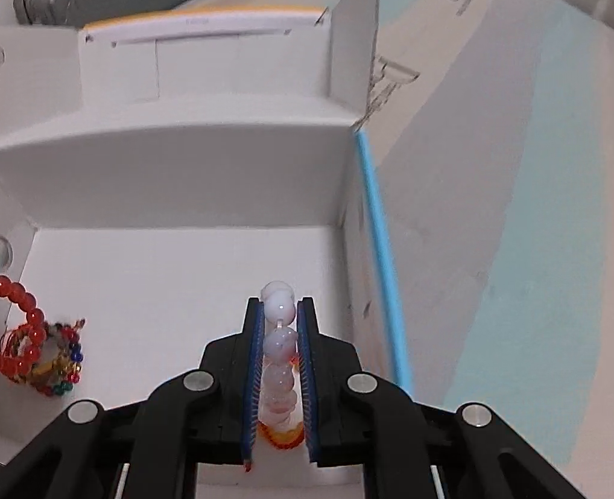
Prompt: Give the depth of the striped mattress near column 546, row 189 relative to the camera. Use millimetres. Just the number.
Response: 384

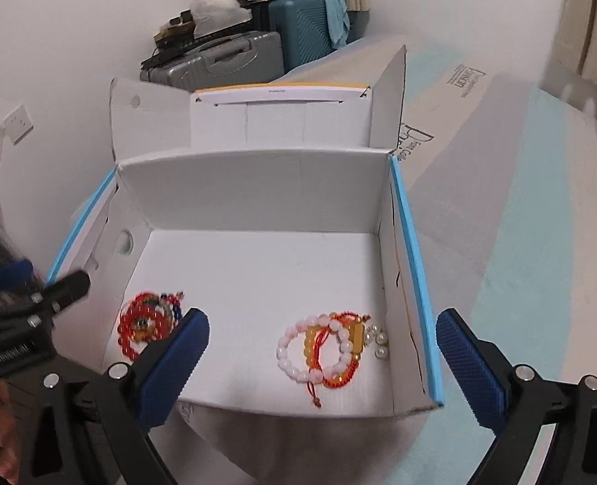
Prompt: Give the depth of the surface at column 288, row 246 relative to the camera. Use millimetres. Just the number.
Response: 348

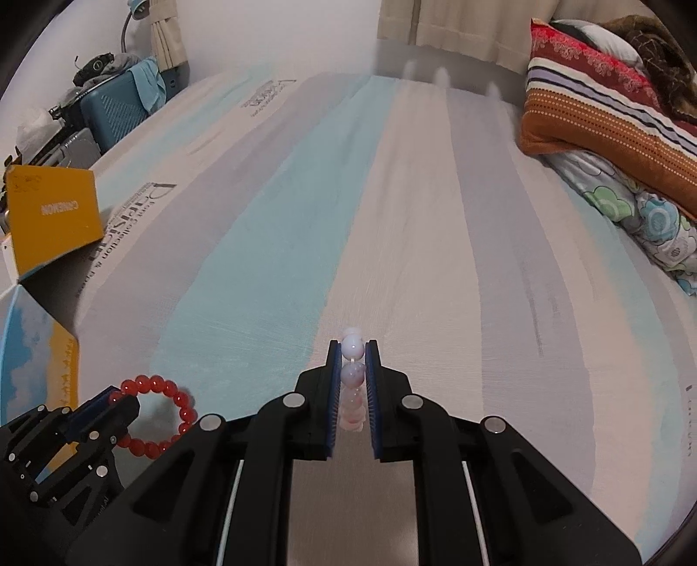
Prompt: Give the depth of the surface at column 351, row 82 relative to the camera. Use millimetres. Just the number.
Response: 675

